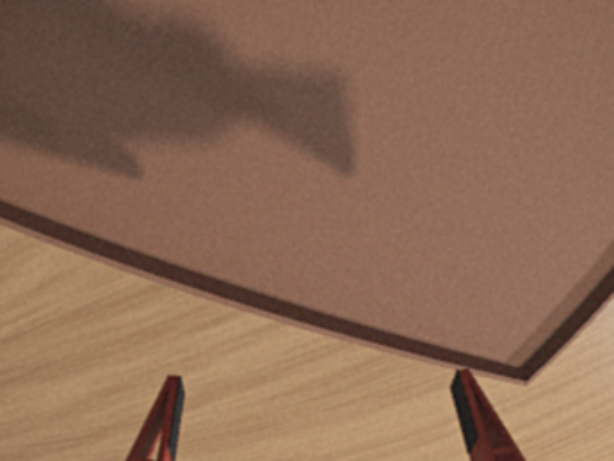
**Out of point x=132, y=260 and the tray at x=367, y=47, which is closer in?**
The tray at x=367, y=47

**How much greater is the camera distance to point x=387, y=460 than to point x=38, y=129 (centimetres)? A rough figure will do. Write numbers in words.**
Fourteen centimetres

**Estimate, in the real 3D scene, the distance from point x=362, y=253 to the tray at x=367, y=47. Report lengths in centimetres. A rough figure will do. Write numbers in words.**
Eight centimetres

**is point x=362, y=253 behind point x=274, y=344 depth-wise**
Nope

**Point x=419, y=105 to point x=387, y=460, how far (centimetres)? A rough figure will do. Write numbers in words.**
Twenty-three centimetres

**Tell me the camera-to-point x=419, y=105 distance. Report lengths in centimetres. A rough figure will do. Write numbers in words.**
Sixteen centimetres

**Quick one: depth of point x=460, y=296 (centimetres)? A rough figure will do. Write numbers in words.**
Twenty-one centimetres

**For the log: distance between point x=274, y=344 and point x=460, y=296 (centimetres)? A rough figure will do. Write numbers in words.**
Eight centimetres

